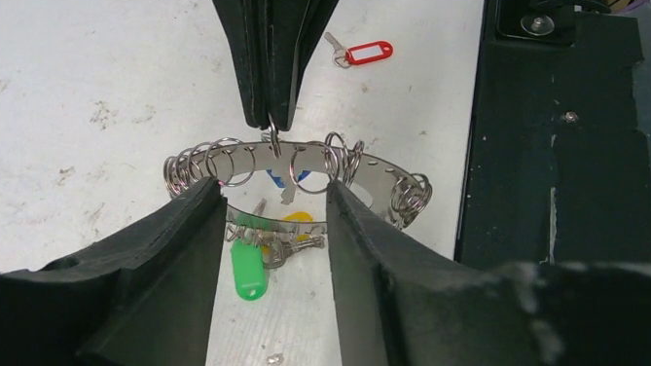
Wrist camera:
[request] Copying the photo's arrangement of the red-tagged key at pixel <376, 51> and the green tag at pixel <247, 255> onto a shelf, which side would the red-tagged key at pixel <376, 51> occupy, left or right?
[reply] right
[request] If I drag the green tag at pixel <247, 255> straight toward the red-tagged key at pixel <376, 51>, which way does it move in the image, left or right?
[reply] right
